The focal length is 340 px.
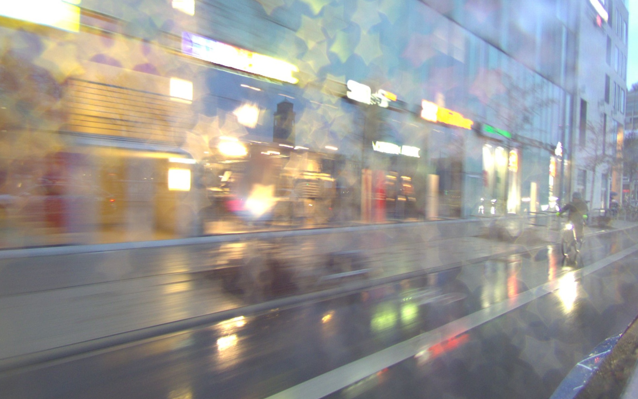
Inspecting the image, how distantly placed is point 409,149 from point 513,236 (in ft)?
19.5

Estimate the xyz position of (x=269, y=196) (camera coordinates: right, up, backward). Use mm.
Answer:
(-3167, 173, -22054)

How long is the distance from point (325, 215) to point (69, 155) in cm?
1107

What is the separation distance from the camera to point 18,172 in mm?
6348

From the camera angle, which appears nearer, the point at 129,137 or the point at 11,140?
the point at 11,140

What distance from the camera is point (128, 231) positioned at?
7630 millimetres

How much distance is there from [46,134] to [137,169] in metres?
1.73

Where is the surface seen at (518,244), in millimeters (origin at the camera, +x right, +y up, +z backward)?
(6070, -1314, -10578)

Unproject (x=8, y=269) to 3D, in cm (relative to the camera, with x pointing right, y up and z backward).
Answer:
(-558, -121, -609)

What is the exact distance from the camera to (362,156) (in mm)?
17148

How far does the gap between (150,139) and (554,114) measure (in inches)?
1047

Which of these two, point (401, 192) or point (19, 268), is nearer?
point (19, 268)

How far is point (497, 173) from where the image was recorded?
62.4 feet

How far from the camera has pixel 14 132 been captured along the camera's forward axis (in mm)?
6329

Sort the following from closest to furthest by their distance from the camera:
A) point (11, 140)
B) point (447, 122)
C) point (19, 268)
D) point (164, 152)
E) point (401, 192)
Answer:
point (19, 268) → point (11, 140) → point (164, 152) → point (401, 192) → point (447, 122)

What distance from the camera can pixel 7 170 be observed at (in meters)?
6.22

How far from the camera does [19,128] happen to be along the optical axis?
250 inches

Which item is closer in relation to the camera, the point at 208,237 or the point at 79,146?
the point at 79,146

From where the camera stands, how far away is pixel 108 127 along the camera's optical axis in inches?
288

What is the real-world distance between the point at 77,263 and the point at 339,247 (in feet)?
17.2

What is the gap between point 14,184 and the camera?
6.32 m

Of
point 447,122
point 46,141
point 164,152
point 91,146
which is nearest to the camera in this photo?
point 46,141

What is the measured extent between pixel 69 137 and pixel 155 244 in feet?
9.14
